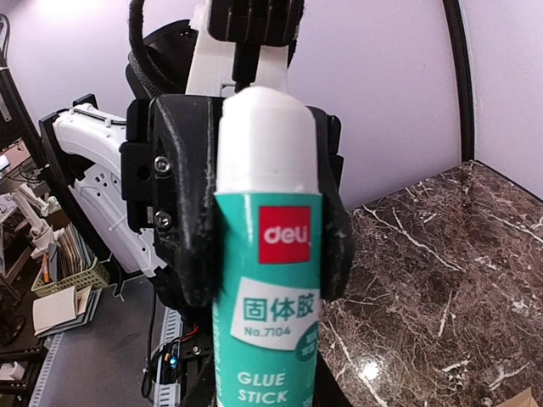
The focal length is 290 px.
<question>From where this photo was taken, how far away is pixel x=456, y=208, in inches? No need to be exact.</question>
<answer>Approximately 21 in.</answer>
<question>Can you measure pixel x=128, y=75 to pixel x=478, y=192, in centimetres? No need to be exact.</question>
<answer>Approximately 68 cm.</answer>
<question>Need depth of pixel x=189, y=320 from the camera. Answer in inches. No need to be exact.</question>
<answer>Approximately 19 in.</answer>
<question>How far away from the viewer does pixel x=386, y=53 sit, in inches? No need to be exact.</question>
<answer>Approximately 21 in.</answer>
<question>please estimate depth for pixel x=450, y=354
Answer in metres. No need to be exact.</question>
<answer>Approximately 0.30 m.</answer>
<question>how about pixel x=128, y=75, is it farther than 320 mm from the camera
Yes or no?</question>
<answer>No.</answer>
